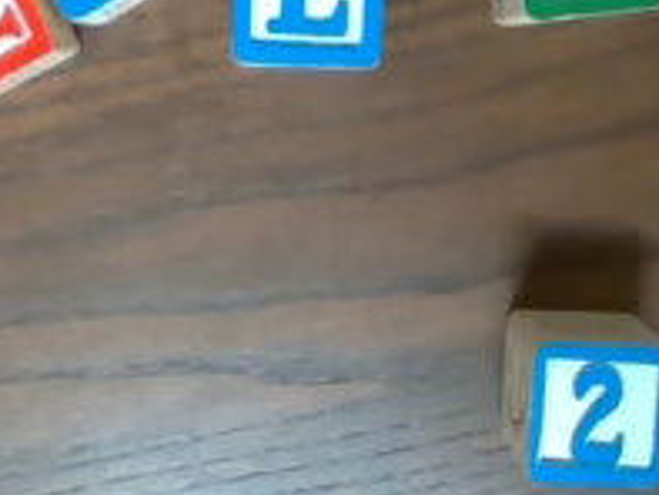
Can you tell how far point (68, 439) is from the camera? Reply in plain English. The range from the camera to point (68, 439) is 0.261 m.
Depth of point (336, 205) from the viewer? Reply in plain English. The camera is separated from point (336, 205) by 0.255 m.
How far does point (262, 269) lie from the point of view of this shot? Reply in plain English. The estimated depth of point (262, 269) from the camera is 0.256 m.
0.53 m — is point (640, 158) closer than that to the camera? yep
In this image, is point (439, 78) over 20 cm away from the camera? yep
